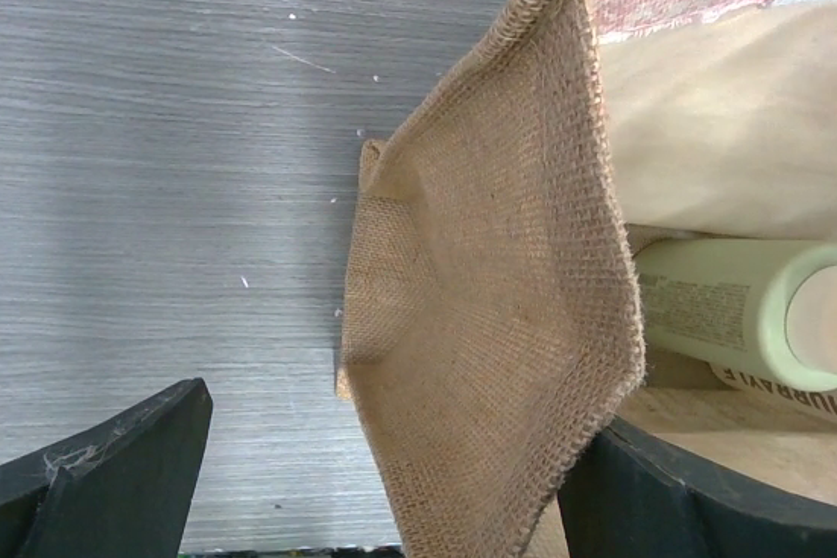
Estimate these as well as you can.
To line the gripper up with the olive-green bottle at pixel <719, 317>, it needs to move 166 mm right.
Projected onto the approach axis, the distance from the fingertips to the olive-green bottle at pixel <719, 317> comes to 106 mm.
